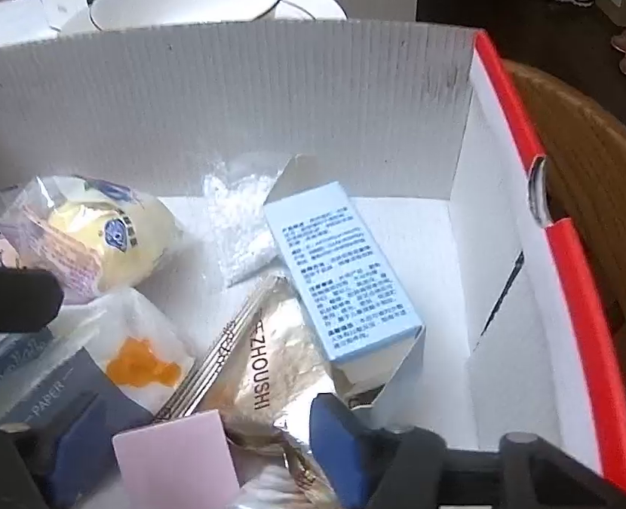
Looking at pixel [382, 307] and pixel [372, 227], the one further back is pixel [372, 227].
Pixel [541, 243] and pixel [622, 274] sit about 0.193 m from each other.
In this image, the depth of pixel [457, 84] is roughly 0.254 m.
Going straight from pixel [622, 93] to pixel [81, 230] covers 2.047 m.
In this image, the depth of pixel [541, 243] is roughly 0.169 m.
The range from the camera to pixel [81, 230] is 0.229 m.
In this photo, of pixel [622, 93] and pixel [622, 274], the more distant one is pixel [622, 93].
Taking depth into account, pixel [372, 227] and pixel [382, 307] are 0.134 m apart.
